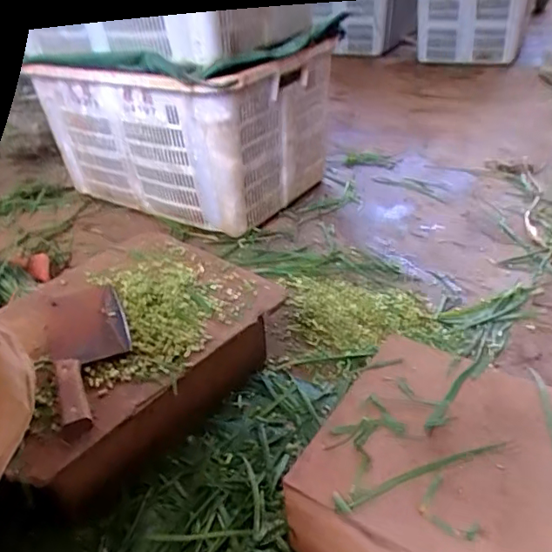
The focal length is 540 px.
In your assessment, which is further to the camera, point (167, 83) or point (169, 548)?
point (167, 83)

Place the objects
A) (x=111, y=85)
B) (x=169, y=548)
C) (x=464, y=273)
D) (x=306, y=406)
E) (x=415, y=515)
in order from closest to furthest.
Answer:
(x=415, y=515) → (x=169, y=548) → (x=306, y=406) → (x=464, y=273) → (x=111, y=85)

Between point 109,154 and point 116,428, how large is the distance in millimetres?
901

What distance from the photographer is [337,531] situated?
0.53m

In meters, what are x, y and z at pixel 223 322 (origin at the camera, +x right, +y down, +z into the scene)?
(-0.073, 0.065, 0.749)

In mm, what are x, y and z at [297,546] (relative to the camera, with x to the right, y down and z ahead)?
(24, 298, 595)

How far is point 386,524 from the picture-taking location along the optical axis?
48.9 cm

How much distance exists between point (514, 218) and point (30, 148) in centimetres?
150.3

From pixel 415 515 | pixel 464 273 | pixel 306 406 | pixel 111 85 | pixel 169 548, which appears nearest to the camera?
pixel 415 515

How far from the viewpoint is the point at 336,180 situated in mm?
1473

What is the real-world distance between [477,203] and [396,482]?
89.7cm

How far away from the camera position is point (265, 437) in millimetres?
752

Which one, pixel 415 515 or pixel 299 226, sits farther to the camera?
pixel 299 226

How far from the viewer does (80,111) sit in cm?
131.7

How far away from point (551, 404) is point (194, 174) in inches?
33.32

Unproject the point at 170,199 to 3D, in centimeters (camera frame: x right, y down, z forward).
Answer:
(-25.4, -18.3, 129.5)

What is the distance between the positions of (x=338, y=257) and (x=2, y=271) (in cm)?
68.3

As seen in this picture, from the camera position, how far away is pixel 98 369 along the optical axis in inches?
26.66

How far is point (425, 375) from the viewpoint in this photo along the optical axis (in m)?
0.65

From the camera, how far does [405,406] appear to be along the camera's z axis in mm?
622

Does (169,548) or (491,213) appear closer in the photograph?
(169,548)

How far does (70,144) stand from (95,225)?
24.4cm

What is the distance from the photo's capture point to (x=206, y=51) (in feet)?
3.36
